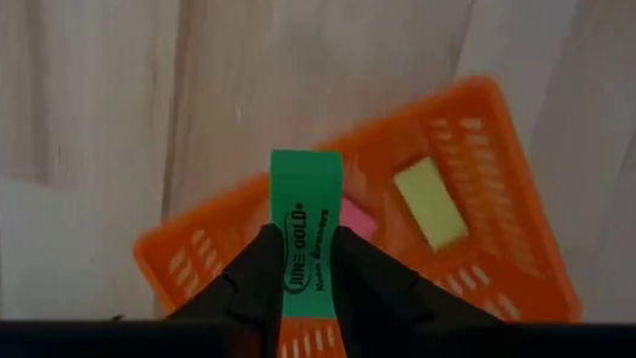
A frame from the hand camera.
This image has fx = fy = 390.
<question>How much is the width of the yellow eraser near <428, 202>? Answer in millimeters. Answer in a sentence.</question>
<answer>Width-wise, the yellow eraser near <428, 202> comes in at 21 mm.</answer>
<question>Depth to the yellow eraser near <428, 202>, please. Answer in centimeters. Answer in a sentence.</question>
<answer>Along the camera's viewing axis, the yellow eraser near <428, 202> is 19.7 cm out.</answer>
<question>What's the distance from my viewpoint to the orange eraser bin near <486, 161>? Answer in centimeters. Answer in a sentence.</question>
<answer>In this image, the depth of the orange eraser bin near <486, 161> is roughly 16.0 cm.</answer>
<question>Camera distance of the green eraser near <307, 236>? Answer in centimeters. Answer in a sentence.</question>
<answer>Measured from the camera, the green eraser near <307, 236> is 10.4 cm away.</answer>
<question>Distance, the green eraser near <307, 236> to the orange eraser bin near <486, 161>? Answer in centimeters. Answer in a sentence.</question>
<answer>The distance separating the green eraser near <307, 236> and the orange eraser bin near <486, 161> is roughly 9.9 cm.</answer>
